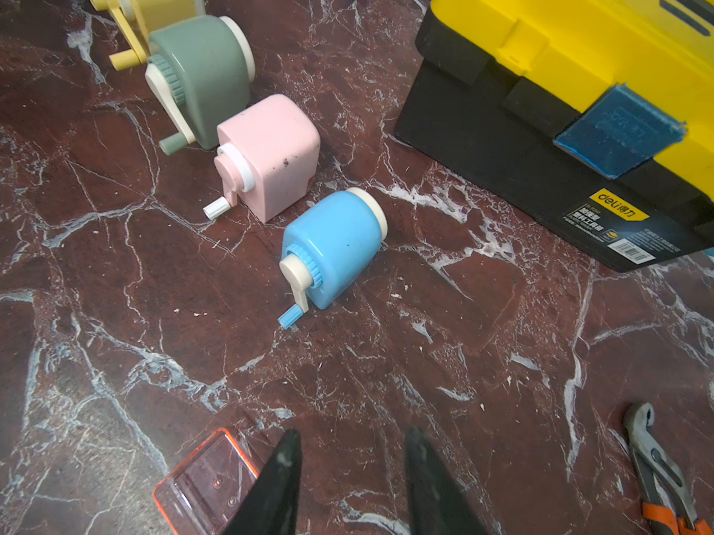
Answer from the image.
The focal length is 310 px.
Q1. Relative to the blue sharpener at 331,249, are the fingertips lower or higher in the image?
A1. In the image, the fingertips appear lower than the blue sharpener at 331,249.

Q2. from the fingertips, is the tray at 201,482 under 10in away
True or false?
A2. true

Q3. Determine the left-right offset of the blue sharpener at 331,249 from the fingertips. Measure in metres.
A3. About 0.015m left.

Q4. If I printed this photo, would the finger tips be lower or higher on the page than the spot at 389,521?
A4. The finger tips are higher in the photo.

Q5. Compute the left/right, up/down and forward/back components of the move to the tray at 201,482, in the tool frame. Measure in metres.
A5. It's 0.107m left, 0.135m down and 0.068m forward.

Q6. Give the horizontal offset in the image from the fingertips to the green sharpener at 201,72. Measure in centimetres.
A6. Should be 11.9cm left.

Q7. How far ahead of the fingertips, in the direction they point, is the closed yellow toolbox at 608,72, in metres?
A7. Something like 0.199m.

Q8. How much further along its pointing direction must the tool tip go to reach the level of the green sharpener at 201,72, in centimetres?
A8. Around 21.2cm to go.

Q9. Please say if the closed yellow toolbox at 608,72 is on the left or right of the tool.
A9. Looks like right.

